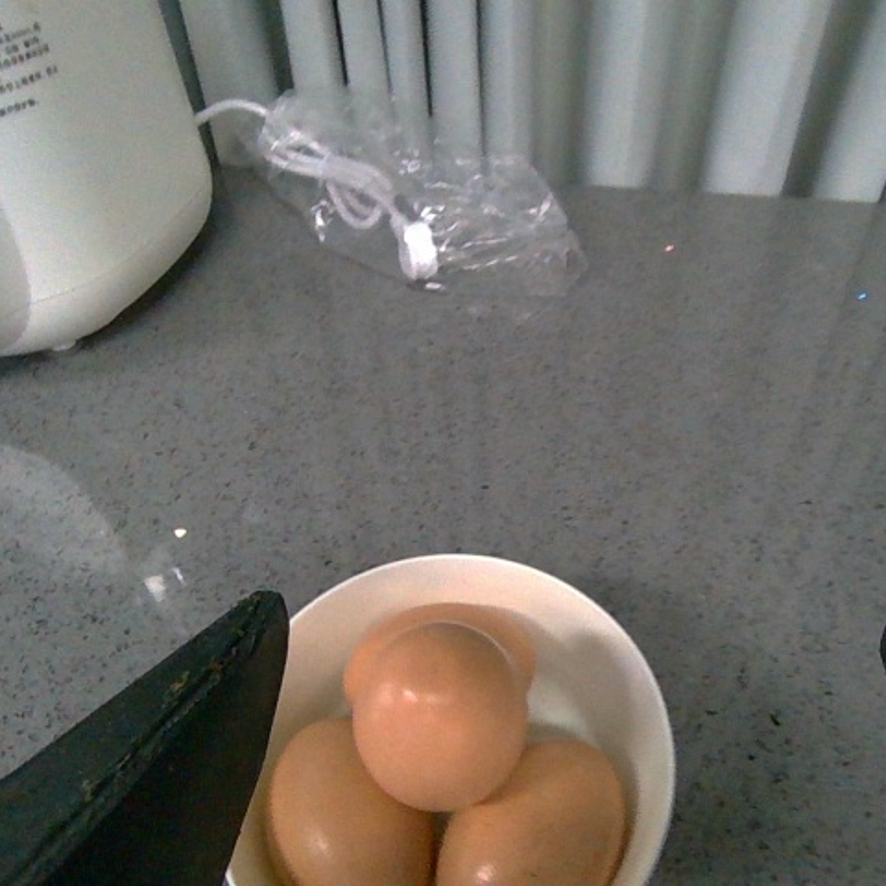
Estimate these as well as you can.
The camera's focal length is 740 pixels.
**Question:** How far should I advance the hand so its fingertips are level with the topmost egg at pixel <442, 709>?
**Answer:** 3.7 centimetres.

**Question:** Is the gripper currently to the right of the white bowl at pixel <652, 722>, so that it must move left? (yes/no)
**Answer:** No.

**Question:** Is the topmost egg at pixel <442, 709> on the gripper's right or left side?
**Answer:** Left.

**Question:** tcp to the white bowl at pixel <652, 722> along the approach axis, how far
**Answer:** 5.8 centimetres.

